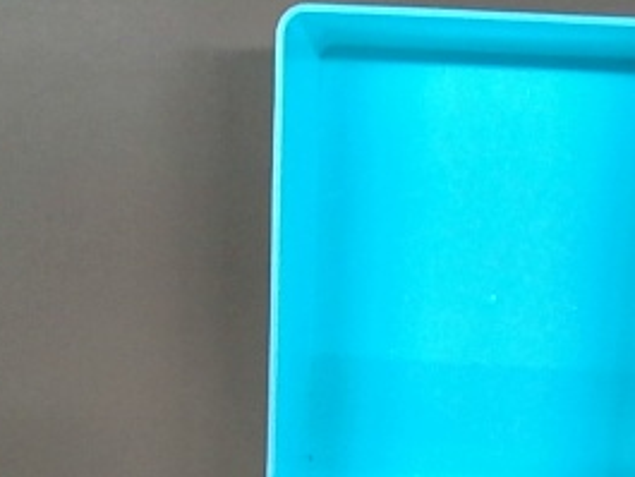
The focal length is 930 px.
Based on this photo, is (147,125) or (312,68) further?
(147,125)

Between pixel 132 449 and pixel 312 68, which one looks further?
pixel 132 449

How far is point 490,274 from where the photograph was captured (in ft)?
1.816

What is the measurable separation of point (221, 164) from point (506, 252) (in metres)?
0.178

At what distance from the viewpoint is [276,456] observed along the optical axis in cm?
49.1

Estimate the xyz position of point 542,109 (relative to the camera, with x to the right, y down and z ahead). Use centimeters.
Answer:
(13.2, -7.5, 54.1)

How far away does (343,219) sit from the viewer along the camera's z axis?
1.837ft

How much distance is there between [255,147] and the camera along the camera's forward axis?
0.561 m

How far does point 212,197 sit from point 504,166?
17.5 cm

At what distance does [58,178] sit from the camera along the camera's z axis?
0.576 metres

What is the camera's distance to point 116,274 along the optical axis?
578mm

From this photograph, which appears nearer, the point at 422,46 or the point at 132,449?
the point at 422,46

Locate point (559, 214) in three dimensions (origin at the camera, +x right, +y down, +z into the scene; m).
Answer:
(0.144, -0.014, 0.546)

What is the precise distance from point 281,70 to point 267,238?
13.4cm

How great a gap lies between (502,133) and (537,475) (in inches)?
8.38

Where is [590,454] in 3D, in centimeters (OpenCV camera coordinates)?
(17.0, 13.4, 55.7)

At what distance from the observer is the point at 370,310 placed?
22.18 inches

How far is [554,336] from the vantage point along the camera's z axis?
1.814 feet

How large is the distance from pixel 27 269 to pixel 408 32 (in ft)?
0.902

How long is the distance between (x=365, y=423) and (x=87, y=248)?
20.1cm

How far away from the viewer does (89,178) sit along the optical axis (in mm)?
574
